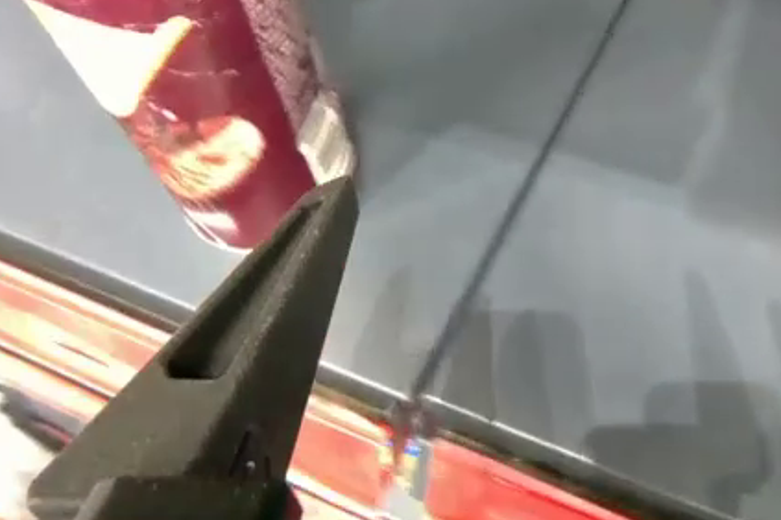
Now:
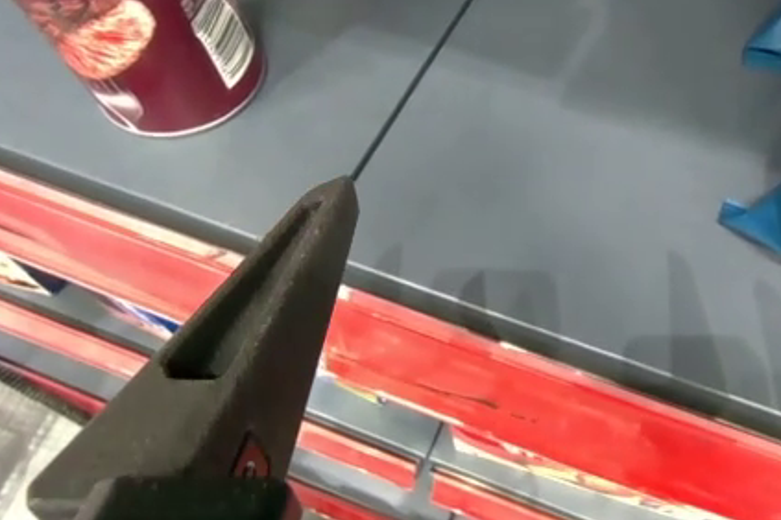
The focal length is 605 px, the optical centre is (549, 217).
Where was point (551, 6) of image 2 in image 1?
[661, 101]
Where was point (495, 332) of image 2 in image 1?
[638, 505]
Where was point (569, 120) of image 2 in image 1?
[696, 233]
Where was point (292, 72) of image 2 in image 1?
[389, 178]
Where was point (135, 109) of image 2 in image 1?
[229, 227]
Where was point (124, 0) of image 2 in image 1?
[233, 121]
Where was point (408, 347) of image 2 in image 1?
[532, 518]
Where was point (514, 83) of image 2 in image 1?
[630, 189]
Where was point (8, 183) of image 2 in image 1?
[89, 306]
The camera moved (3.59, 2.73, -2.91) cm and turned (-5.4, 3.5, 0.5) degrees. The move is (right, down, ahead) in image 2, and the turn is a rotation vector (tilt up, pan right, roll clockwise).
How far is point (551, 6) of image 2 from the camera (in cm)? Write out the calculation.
Same point in image 1: (661, 101)
Lens distortion: small
With the camera's turn undone = (661, 101) rotated by (5.4, -3.5, -0.5) degrees = (624, 41)
Parallax in x = 624 − 551 = 73 px
Pixels from centre = 624 − 549 = 75 px
Depth = (focal length × move right − pixels from centre × move ahead) ÷ parallax = (605 × 3.59 − 75 × (-2.91)) ÷ 73 = (2171.95 − (-218.25)) ÷ 73 = 2390.2 ÷ 73 = 32.7 cm
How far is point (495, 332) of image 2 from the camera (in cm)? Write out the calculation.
Same point in image 1: (638, 505)
Lens distortion: small
With the camera's turn undone = (638, 505) rotated by (5.4, -3.5, -0.5) degrees = (600, 436)
Parallax in x = 600 − 495 = 105 px
Pixels from centre = 600 − 549 = 51 px
Depth = (focal length × move right − pixels from centre × move ahead) ÷ parallax = (605 × 3.59 − 51 × (-2.91)) ÷ 105 = (2171.95 − (-148.41)) ÷ 105 = 2320.36 ÷ 105 = 22.1 cm
